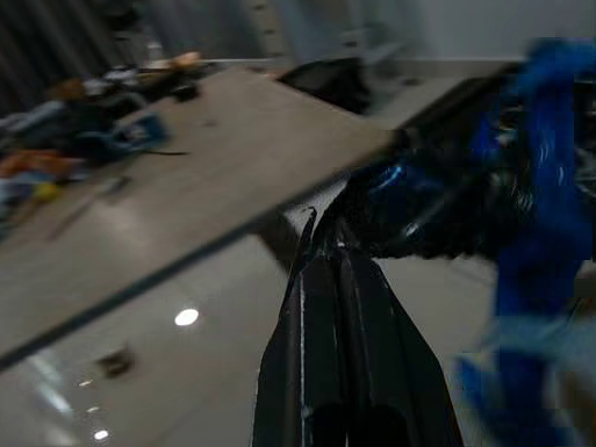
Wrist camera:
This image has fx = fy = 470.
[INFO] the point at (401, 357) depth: 0.07 m
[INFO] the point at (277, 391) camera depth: 0.07 m
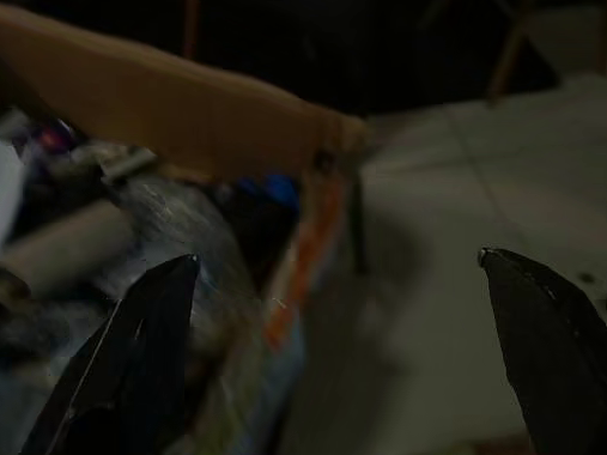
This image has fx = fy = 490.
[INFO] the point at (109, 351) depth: 0.07 m
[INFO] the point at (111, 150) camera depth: 0.47 m
